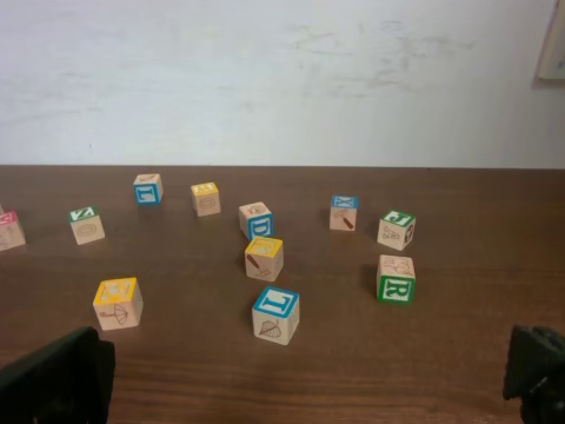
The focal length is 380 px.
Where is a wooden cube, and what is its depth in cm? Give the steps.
Location: (119, 302)
Opposite edges: (114, 279), (121, 328)
Size in the image = sqrt((121 - 114)^2 + (328 - 279)^2) = 49 px
Real size ≈ 4.2 cm
Distance = focal length * real size / size in the image = 380 * 4.2 / 49 = 32.6 cm
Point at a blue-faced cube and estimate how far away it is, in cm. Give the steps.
Location: (254, 216)
Opposite edges: (241, 223), (272, 217)
Size in the image = sqrt((272 - 241)^2 + (223 - 217)^2) = 32 px
Real size ≈ 3.7 cm
Distance = focal length * real size / size in the image = 380 * 3.7 / 32 = 43.9 cm
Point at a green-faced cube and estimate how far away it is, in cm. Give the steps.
Location: (396, 223)
Opposite edges: (392, 247), (400, 212)
Size in the image = sqrt((400 - 392)^2 + (247 - 212)^2) = 36 px
Real size ≈ 4.0 cm
Distance = focal length * real size / size in the image = 380 * 4.0 / 36 = 42.2 cm
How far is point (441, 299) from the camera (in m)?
0.357
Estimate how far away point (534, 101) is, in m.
0.601
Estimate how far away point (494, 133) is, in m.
0.625
